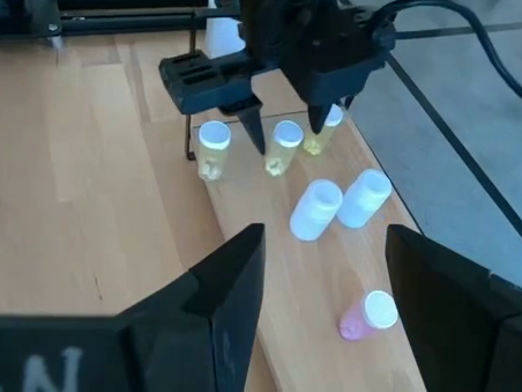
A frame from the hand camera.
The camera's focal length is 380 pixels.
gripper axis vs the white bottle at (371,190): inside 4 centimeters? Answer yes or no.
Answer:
No
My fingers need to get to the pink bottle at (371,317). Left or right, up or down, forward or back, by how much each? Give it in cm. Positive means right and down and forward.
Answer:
(4.8, 12.9, 12.0)
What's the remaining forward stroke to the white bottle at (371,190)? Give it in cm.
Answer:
21.4
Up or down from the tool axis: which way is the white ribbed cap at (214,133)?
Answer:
down
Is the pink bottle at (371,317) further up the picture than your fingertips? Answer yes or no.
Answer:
No
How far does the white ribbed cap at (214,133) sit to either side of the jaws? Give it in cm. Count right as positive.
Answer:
-7.6
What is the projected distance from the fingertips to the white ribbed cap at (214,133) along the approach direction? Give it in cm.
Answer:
22.2
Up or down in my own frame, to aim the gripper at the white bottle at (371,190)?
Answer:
down
